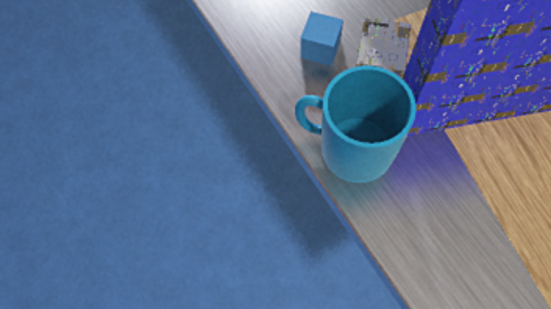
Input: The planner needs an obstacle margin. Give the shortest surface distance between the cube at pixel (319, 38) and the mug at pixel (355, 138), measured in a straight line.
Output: 66 mm
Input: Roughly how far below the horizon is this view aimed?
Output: 67°
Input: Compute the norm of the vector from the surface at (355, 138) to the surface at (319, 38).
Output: 114 mm
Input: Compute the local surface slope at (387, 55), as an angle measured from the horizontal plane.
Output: 0°
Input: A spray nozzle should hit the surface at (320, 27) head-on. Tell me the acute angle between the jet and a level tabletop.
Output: 90°
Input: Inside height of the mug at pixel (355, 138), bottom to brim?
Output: 92 mm
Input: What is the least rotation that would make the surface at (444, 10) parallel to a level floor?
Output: 90°
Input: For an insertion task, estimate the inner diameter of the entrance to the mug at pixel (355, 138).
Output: 72 mm
